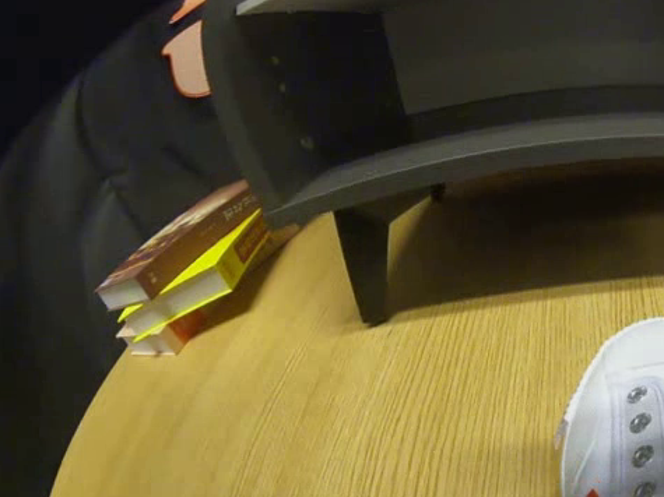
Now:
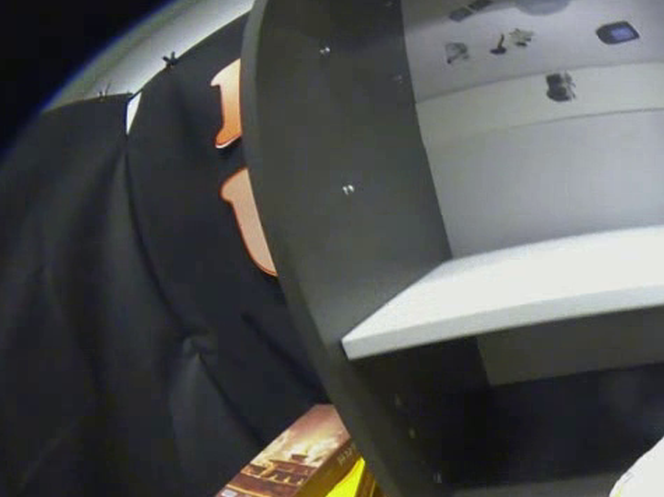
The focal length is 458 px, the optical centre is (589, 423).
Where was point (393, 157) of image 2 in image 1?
out of view
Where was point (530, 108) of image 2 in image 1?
out of view
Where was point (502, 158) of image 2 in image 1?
out of view
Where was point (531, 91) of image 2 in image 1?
out of view
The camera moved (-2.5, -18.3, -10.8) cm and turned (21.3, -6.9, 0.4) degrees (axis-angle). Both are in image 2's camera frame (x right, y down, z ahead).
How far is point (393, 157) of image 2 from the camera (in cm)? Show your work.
In image 1: out of view, so can't triangulate
Estimated depth ≈ 33.2 cm
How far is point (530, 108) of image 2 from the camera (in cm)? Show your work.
In image 1: out of view, so can't triangulate
Estimated depth ≈ 37.4 cm
